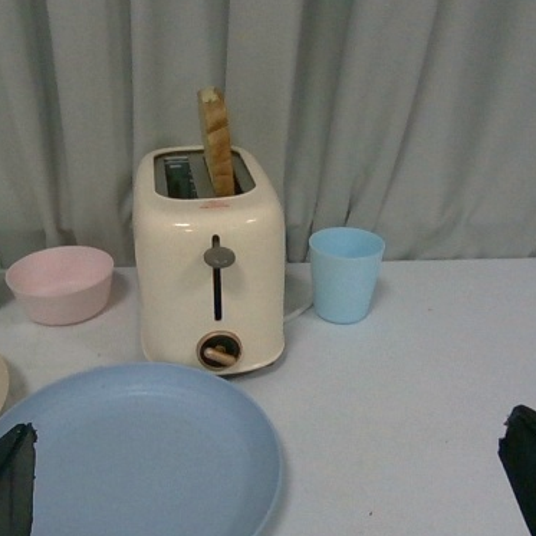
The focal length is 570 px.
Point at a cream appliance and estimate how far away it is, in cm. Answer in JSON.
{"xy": [209, 249], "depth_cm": 44.2}
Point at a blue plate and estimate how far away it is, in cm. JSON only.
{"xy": [158, 460], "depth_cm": 43.4}
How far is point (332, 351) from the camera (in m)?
0.560
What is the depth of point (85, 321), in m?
0.615
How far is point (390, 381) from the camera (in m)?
0.517
